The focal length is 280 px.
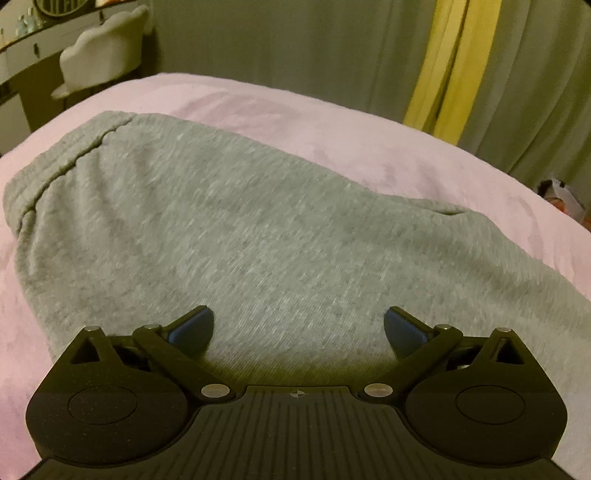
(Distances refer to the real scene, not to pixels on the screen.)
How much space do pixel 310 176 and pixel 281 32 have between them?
1006 mm

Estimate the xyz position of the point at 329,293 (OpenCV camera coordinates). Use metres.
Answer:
(0.020, 0.026, 0.159)

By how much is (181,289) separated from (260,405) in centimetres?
10.6

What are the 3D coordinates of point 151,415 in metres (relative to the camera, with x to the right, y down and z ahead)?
(-0.033, 0.038, 0.048)

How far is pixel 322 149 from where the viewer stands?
0.272 metres

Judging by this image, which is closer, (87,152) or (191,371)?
(191,371)

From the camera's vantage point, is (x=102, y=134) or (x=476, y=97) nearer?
(x=102, y=134)

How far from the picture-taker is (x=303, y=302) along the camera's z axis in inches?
6.05

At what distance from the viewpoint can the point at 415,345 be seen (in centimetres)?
10.3

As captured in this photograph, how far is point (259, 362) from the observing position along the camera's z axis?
13.2 centimetres

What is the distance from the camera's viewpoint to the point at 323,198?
18.3 cm

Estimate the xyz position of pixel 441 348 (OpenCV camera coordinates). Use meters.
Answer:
(0.049, 0.034, 0.079)

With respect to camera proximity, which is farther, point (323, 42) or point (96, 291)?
point (323, 42)

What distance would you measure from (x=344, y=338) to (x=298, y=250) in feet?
0.196

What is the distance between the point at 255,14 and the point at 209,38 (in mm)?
247

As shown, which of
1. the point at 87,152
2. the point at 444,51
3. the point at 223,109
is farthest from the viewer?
the point at 444,51

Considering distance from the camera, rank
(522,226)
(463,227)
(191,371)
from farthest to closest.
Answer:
(522,226)
(463,227)
(191,371)

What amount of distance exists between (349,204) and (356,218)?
0.011 metres

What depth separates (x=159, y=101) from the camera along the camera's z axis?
32.9 centimetres

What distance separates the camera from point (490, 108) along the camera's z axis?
712mm

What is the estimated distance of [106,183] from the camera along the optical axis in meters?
0.150

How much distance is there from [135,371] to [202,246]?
104mm

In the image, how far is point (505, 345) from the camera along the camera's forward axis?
0.240ft
